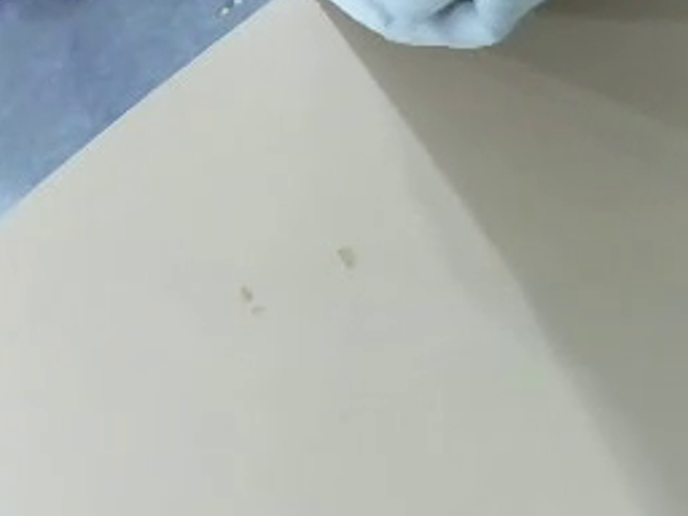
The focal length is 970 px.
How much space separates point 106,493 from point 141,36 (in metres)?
1.490

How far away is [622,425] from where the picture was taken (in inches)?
15.96

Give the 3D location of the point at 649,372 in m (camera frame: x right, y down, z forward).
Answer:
(0.133, 0.048, 0.410)

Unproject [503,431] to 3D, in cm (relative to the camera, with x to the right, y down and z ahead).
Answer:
(7.1, 7.7, 42.5)

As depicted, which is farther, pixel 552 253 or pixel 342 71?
pixel 342 71

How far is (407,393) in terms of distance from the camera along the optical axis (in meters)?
0.449

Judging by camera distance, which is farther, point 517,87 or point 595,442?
point 517,87

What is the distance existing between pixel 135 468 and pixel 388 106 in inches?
9.16

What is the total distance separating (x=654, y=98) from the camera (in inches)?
18.15

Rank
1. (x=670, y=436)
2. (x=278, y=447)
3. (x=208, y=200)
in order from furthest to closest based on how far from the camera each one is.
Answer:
(x=208, y=200)
(x=278, y=447)
(x=670, y=436)

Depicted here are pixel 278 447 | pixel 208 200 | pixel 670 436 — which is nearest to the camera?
pixel 670 436

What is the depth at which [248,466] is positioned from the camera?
1.528ft

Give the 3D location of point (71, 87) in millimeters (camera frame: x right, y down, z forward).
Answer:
(-538, -344, 1863)

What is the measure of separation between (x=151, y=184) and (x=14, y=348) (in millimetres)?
126

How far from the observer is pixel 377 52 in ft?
1.756

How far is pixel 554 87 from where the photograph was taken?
48.4 cm

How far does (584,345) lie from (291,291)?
0.500 ft

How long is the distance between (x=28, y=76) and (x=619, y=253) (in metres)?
1.725

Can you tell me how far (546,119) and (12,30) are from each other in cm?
179.0

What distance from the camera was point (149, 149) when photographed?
573mm

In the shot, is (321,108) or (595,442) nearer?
(595,442)

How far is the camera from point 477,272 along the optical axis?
1.508 feet

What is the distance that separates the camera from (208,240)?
0.528 meters
